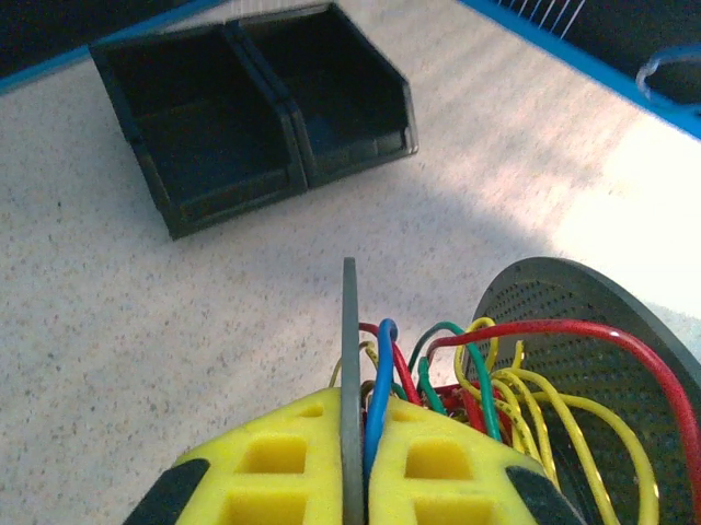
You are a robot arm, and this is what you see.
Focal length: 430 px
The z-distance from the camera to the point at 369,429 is 7.2 cm.
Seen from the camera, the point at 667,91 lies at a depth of 58.3 cm.
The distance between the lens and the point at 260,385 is 31.1 cm.
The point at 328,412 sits 8.0 cm from the camera.
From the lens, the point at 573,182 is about 46.7 cm away.
